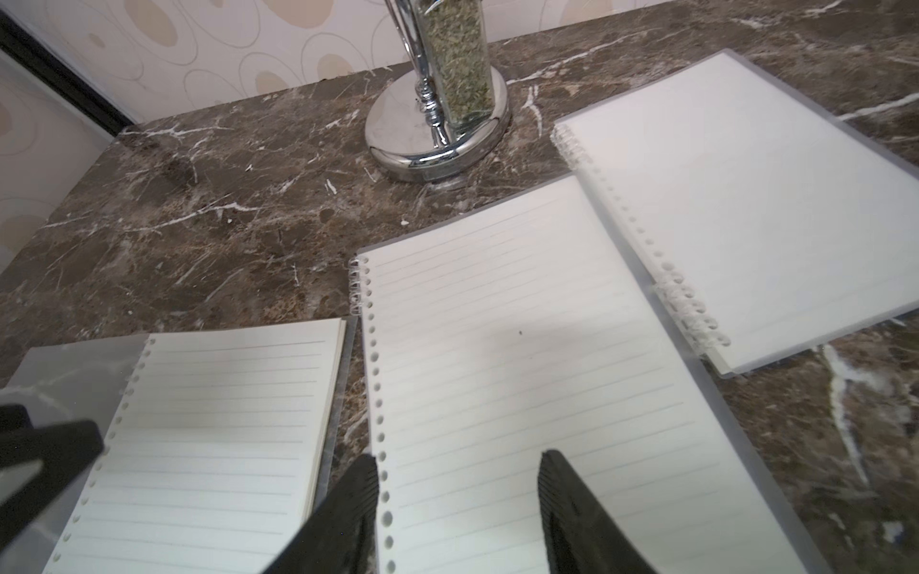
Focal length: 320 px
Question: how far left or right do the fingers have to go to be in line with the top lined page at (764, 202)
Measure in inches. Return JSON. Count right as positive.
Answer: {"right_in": 7}

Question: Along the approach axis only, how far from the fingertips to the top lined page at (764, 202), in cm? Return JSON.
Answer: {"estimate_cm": 14}

